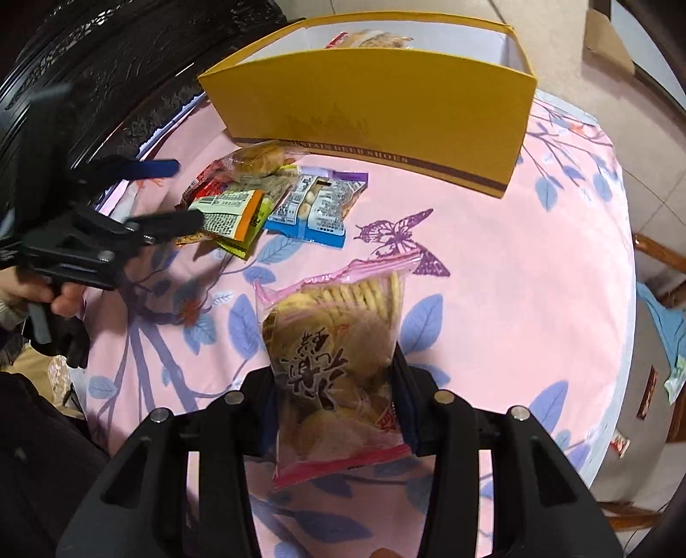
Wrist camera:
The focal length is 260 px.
Q: What is the depth value of pixel [498, 347]? A rough figure will do. Say it as you would aloud.
A: Fifteen centimetres
Q: Judging by depth only, is pixel [424, 80] nearer to the viewer than pixel [224, 163]?
A: Yep
Q: Which is farther from the spot the photo was taken from, pixel [137, 420] or pixel [364, 403]?
A: Pixel [137, 420]
Q: From this vantage point, how far off is pixel [218, 380]? A rough figure will do. Say it as you would aloud.
A: Eighteen centimetres
Q: Depth of pixel [383, 308] from the viewer? A rough figure will do. Say it as you would aloud.
A: Ten centimetres
Q: Between pixel [383, 308] and pixel [218, 380], what's the distance? A rough figure will do. Say it as you would aloud.
A: Fifteen centimetres
Q: dist pixel [224, 163] to pixel [424, 80]? A rough figure will do. Say it as you would aloud.
A: Twenty-two centimetres
